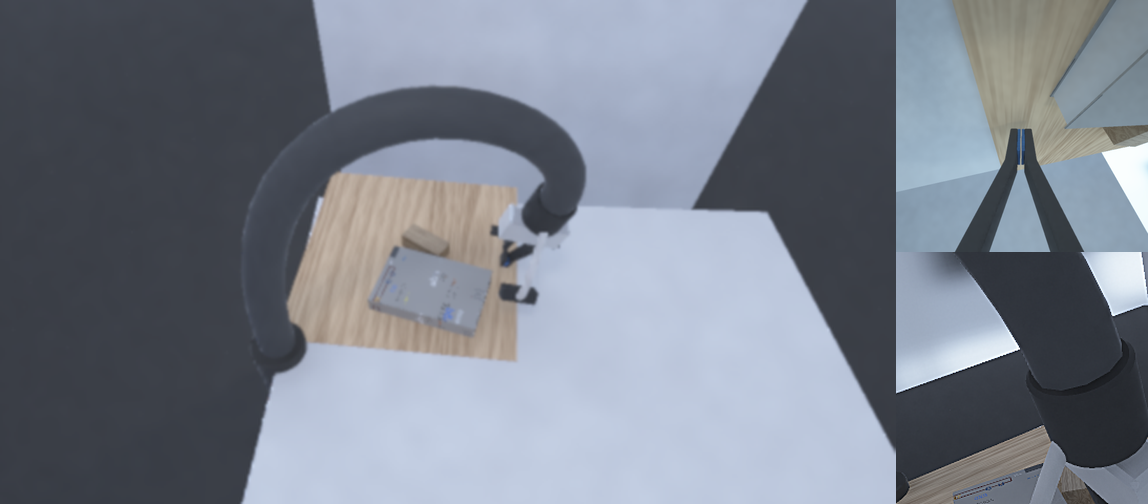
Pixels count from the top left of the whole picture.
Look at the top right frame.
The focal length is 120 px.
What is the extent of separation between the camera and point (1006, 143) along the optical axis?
0.147 metres

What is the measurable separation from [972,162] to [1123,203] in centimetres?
58.7

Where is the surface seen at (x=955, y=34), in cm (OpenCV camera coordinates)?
(-2.7, -3.7, 4.8)

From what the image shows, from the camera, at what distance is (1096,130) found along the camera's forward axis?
179 mm

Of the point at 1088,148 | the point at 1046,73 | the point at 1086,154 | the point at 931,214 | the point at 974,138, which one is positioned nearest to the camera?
the point at 1046,73

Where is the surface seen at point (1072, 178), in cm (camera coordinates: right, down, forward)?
(21.0, 21.7, 50.0)

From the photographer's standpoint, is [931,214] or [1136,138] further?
[931,214]

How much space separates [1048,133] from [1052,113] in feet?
0.142

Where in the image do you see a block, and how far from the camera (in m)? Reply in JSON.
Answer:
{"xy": [1128, 135], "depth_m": 0.128}

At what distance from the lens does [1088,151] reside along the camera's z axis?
300 millimetres

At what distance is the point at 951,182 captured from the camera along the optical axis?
0.486 m

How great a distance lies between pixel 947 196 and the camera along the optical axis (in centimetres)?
46.1

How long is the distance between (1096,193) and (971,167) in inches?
19.84

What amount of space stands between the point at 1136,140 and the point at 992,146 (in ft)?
0.571

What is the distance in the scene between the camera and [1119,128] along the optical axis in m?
0.135

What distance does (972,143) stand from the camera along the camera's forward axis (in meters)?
0.132

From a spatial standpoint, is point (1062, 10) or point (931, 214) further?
point (931, 214)

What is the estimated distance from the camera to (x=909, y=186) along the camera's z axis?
227mm
